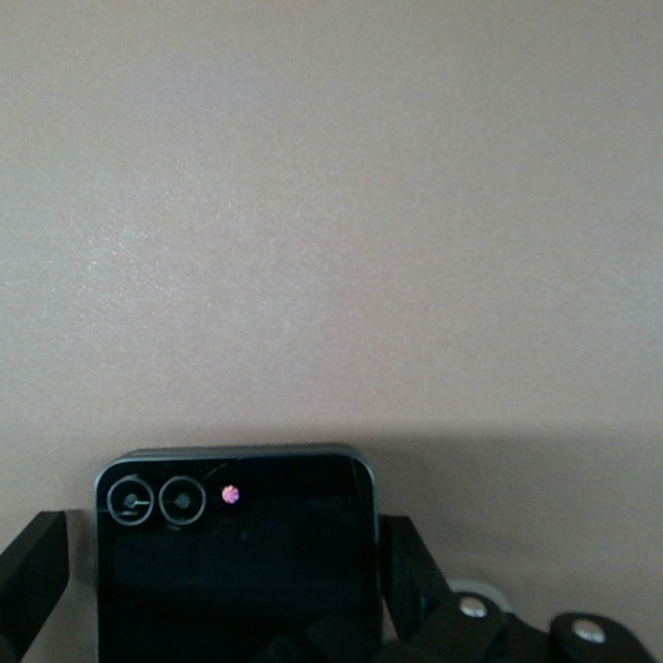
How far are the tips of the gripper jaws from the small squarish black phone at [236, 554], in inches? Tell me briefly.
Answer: The small squarish black phone at [236, 554] sits 1.2 in from the gripper's fingertips.
